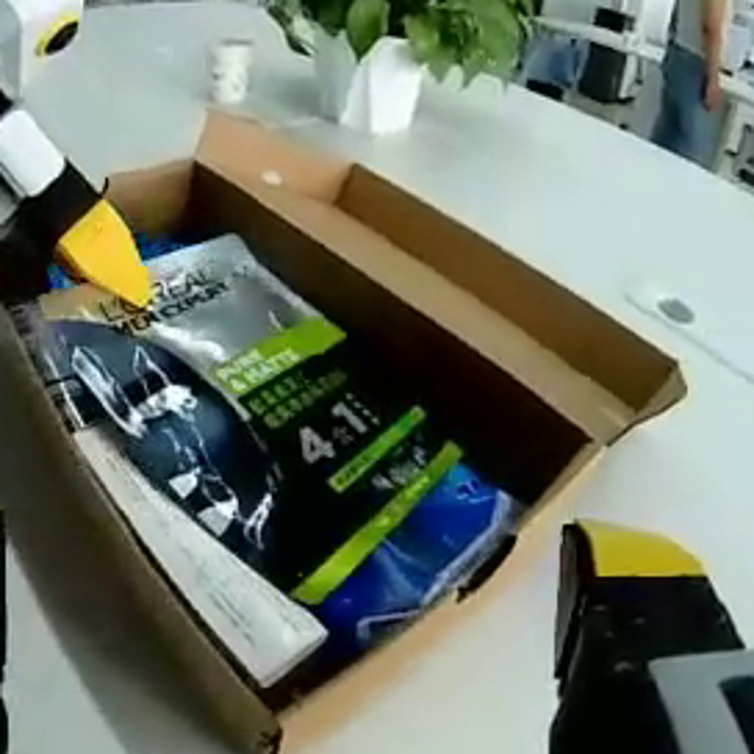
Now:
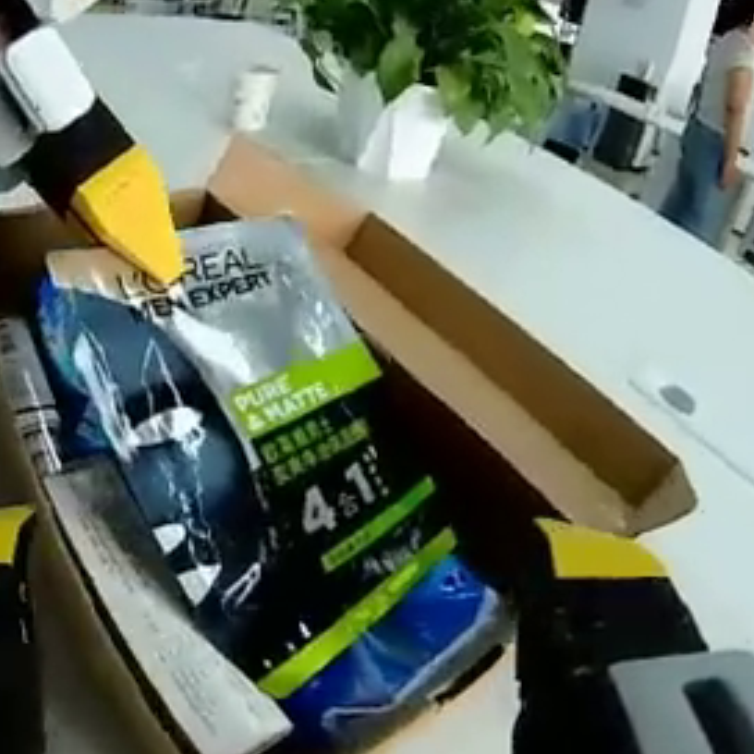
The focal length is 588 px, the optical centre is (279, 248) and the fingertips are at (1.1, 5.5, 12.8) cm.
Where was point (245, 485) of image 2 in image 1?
[241, 433]
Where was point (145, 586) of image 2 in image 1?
[173, 520]
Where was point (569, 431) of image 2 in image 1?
[568, 346]
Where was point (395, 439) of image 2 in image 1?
[380, 375]
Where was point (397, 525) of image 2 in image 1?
[396, 446]
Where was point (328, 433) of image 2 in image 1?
[307, 384]
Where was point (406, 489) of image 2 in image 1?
[397, 417]
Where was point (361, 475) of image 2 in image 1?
[348, 411]
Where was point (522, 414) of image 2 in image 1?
[521, 334]
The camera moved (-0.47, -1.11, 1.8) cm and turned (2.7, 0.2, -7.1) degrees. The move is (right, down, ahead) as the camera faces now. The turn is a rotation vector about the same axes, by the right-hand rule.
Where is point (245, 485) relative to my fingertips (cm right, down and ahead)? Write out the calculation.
Same point in image 1: (241, 433)
Lens distortion: too large to triangulate
Depth by eye ~ 18.1 cm
Right of the camera ~ -1.1 cm
Down from the camera ~ 7.7 cm
From the fingertips = (right, down, depth) - fingertips = (-1.1, 7.7, 18.1) - (1.1, 5.5, 12.8) = (-2.2, 2.2, 5.3) cm
Would the fingertips close on that exact spot? no
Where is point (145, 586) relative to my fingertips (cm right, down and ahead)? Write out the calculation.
Same point in image 1: (173, 520)
Lens distortion: too large to triangulate
Depth by eye ~ 15.6 cm
Right of the camera ~ -4.1 cm
Down from the camera ~ 10.4 cm
From the fingertips = (right, down, depth) - fingertips = (-4.1, 10.4, 15.6) - (1.1, 5.5, 12.8) = (-5.2, 4.9, 2.8) cm
Would the fingertips close on that exact spot? no
